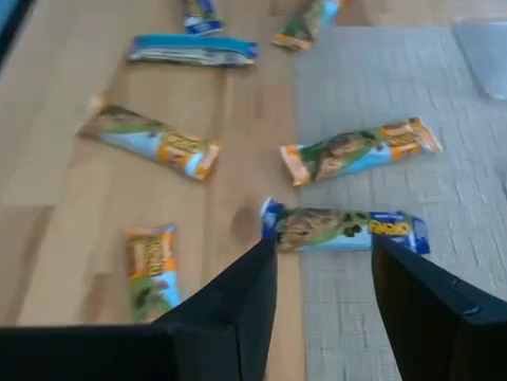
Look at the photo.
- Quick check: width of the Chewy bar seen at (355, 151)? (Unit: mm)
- I'd put it at 34 mm.
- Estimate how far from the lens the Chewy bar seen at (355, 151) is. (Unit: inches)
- I'd estimate 11.7 in.
